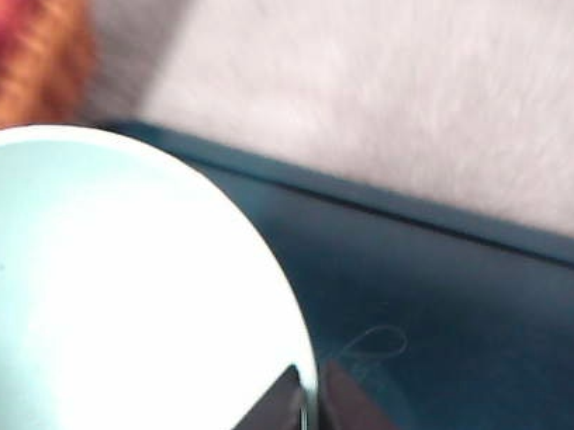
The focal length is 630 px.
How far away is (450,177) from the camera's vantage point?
272 mm

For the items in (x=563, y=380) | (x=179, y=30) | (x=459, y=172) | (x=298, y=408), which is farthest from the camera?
(x=179, y=30)

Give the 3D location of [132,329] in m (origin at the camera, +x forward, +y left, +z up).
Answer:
(0.181, 0.044, -0.033)

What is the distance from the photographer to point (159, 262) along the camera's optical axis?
0.173 metres

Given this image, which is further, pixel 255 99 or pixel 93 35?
pixel 93 35

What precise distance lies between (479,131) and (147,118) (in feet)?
0.521

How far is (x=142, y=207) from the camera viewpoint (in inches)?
6.38

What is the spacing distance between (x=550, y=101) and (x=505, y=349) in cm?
11.0

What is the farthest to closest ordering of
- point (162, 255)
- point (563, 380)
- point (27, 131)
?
point (563, 380), point (162, 255), point (27, 131)

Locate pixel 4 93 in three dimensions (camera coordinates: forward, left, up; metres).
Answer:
(0.264, 0.114, 0.049)

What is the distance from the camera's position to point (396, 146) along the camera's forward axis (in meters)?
0.283

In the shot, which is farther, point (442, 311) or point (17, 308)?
point (442, 311)

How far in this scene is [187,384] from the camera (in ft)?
0.579

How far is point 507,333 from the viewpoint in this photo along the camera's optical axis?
0.798ft

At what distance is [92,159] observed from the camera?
0.147m

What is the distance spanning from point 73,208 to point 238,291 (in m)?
0.047

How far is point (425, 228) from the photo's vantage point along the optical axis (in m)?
0.265

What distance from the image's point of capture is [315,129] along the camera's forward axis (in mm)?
294

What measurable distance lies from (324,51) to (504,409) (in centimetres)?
18.0

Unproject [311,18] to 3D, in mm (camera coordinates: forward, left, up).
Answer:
(314, -12, 96)

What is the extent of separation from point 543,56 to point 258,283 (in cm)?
19.4

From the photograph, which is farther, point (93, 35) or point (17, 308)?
point (93, 35)

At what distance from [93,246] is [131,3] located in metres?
0.209
